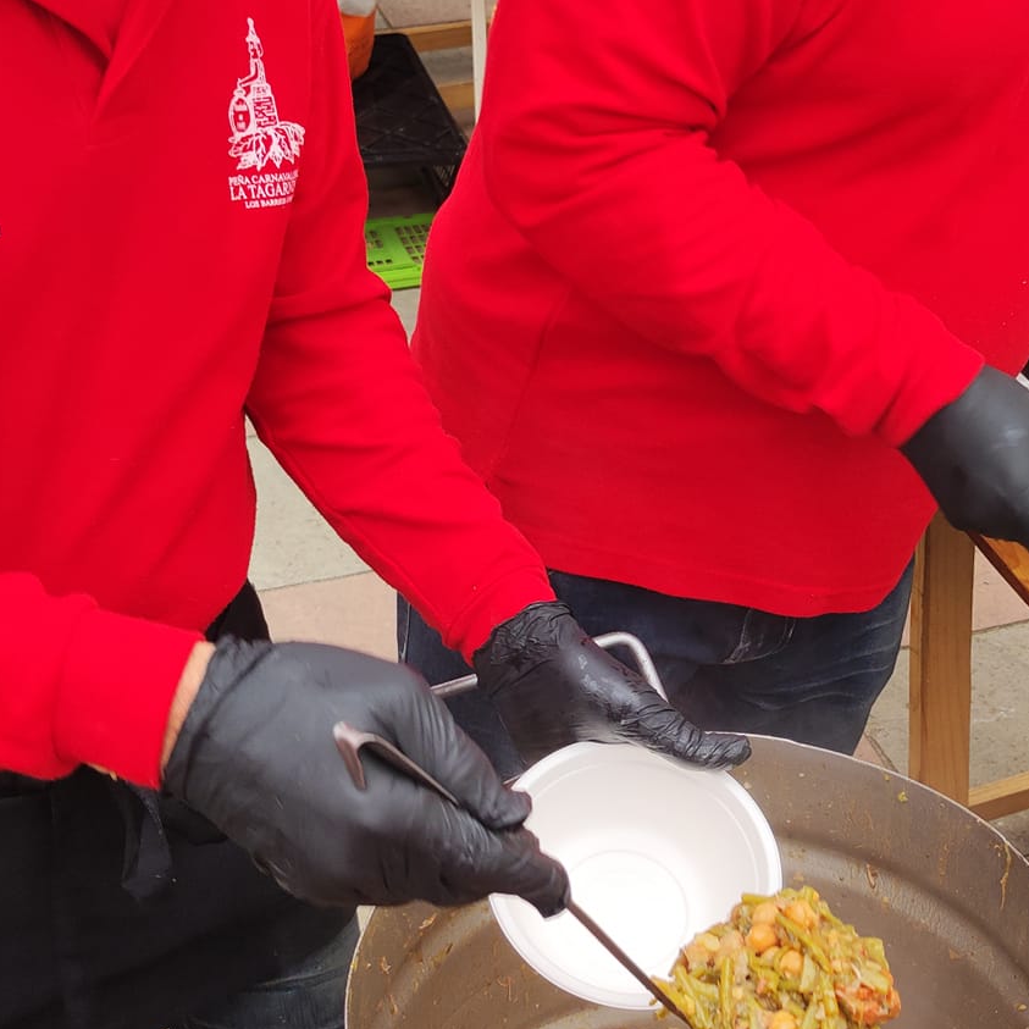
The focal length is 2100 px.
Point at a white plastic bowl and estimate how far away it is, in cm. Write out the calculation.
Position in the image: (636, 863)
Endpoints: (526, 963), (731, 775)
Size in pixels = sqrt((731 - 526)**2 + (963 - 775)**2) = 278 px
Actual size ~ 16.3 cm
Distance from the camera = focal length * actual size / size in pixels = 2100 * 16.3 / 278 = 123.1 cm
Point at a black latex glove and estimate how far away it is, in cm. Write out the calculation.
Position in the image: (316, 791)
Endpoints: (195, 701), (560, 896)
Size in pixels = sqrt((560 - 195)**2 + (896 - 701)**2) = 414 px
Actual size ~ 19.7 cm
Distance from the camera = focal length * actual size / size in pixels = 2100 * 19.7 / 414 = 99.9 cm
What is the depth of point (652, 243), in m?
1.253
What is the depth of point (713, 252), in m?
1.255
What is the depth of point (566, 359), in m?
1.412
